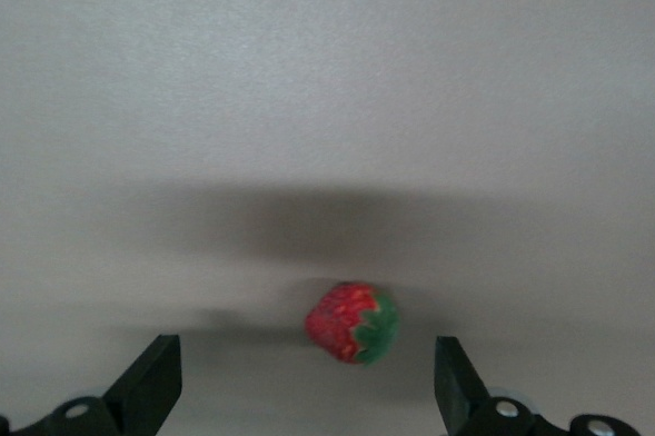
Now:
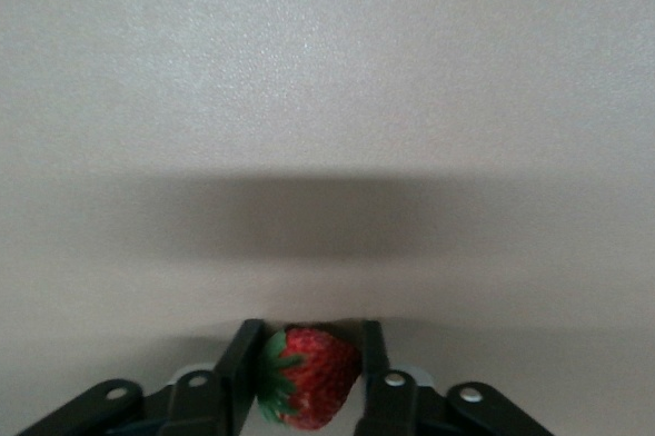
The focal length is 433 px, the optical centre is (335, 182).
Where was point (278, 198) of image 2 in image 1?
[238, 208]
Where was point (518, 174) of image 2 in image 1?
[435, 205]
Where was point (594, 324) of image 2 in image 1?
[490, 332]
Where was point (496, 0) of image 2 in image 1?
[427, 65]
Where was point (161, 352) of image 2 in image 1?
[130, 325]
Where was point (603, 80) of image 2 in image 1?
[509, 136]
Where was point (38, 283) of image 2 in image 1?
[33, 260]
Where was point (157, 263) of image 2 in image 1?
[134, 252]
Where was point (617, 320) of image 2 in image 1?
[509, 331]
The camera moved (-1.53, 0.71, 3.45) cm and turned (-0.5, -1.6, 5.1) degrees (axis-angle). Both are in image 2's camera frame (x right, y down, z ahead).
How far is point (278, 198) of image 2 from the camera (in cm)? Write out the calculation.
Match in image 1: (238, 208)
Lens distortion: small
With the camera's turn undone = (238, 208) rotated by (0.5, 1.6, -5.1) degrees = (253, 212)
Parallax in x = 253 - 278 = -25 px
Pixels from centre = 253 - 335 = -82 px
Depth = (focal length * move right - pixels from centre * move ahead) / parallax = (433 * (-1.53) - (-82) * 3.45) / (-25) = (-662.49 - (-282.9)) / (-25) = -379.59 / (-25) = 15.2 cm
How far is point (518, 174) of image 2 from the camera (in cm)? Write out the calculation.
Match in image 1: (435, 205)
Lens distortion: small
With the camera's turn undone = (435, 205) rotated by (0.5, 1.6, -5.1) degrees = (449, 192)
Parallax in x = 449 - 518 = -69 px
Pixels from centre = 449 - 335 = 114 px
Depth = (focal length * move right - pixels from centre * move ahead) / parallax = (433 * (-1.53) - 114 * 3.45) / (-69) = (-662.49 - 393.3) / (-69) = -1055.79 / (-69) = 15.3 cm
